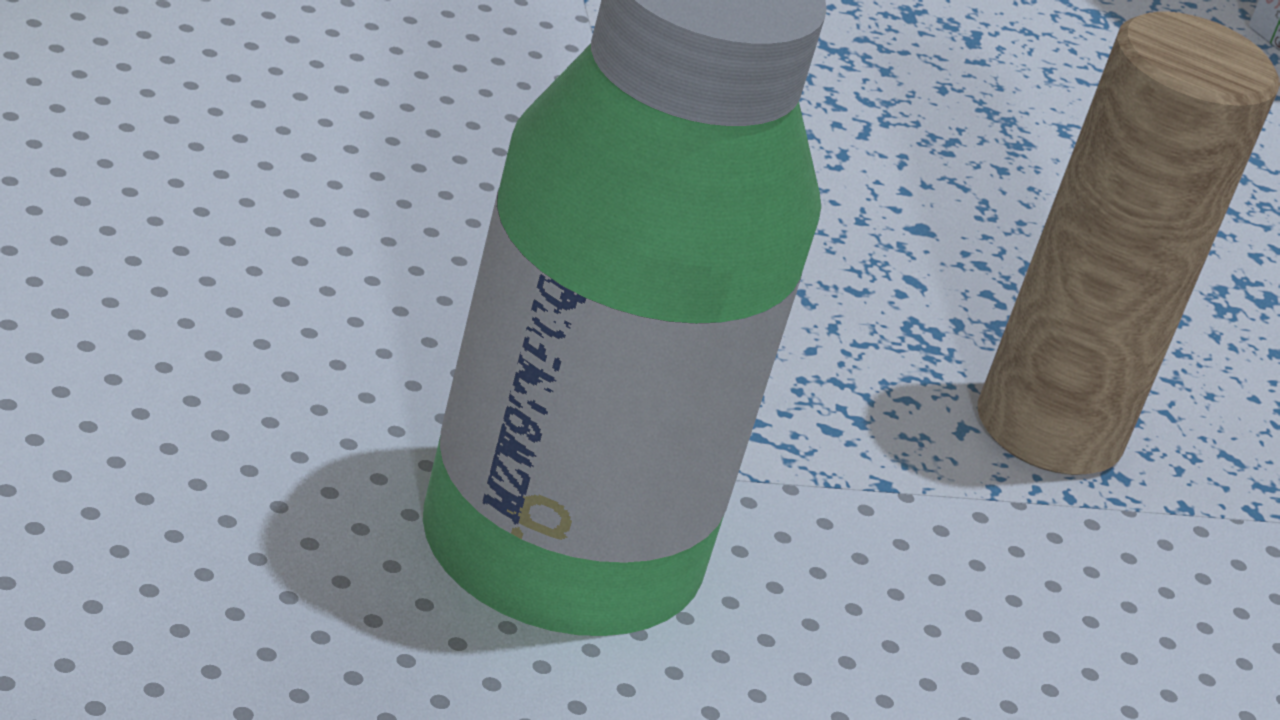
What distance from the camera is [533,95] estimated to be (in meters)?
0.534

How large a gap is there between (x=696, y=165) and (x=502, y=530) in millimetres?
68

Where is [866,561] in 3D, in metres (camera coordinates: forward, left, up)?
(0.442, -0.036, -0.032)

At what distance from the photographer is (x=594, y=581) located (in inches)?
15.99

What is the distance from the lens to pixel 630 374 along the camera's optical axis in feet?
1.257

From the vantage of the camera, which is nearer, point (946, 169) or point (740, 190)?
point (740, 190)

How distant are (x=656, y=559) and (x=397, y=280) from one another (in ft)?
0.300

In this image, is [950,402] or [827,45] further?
[827,45]

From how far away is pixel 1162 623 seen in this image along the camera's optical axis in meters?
0.447

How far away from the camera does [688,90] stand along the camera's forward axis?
1.198 feet

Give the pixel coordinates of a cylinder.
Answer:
(1126,240)

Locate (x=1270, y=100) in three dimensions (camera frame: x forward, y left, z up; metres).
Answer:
(0.434, -0.099, 0.041)

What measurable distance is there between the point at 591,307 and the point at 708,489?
4.0 centimetres

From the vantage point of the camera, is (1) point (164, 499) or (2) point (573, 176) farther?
(1) point (164, 499)

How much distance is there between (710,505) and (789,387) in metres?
0.071

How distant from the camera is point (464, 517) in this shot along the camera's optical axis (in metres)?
0.410

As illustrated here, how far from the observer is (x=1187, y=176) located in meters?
0.436

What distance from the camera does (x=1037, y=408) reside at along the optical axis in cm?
46.6
